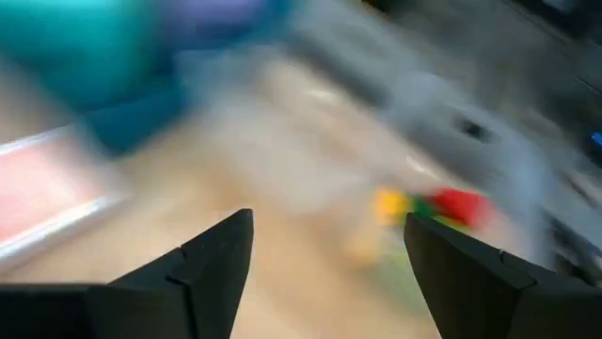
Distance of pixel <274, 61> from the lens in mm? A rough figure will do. Pixel <274, 61> sits about 343 mm away.
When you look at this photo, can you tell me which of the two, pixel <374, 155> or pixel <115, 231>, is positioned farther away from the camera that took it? That's pixel <374, 155>.
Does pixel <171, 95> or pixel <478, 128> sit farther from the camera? Probably pixel <478, 128>.
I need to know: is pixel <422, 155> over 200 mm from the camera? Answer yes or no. Yes.
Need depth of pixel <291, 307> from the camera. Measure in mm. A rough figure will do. 218 mm.
